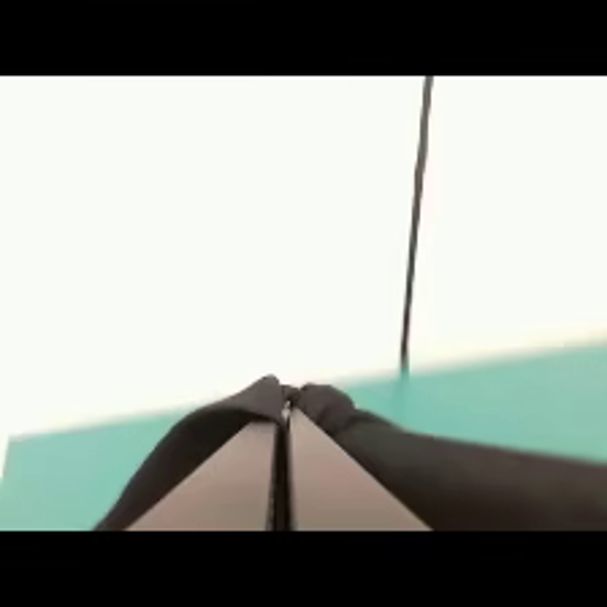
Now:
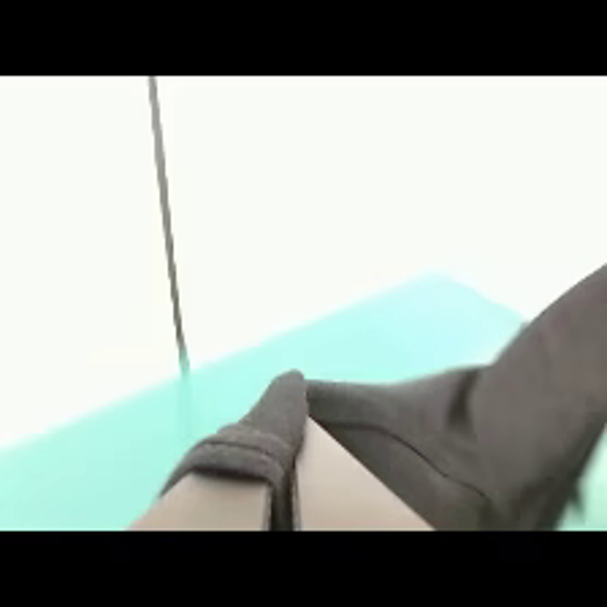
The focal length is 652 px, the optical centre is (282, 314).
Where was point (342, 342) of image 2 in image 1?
[572, 393]
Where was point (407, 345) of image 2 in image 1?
out of view
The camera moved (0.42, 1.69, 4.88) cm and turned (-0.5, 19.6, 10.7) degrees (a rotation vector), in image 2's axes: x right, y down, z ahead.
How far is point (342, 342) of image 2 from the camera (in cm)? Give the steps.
Same point in image 1: (572, 393)
Lens distortion: small
Corrected for the turn = (572, 393) rotated by (0.5, -19.6, -10.7) degrees = (341, 350)
Parallax in y = 350 - 342 = 8 px, too small to triangulate
Depth by eye ~ 120.6 cm
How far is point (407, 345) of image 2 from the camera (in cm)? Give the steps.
Same point in image 1: out of view, so can't triangulate
Depth by eye ~ 118.9 cm
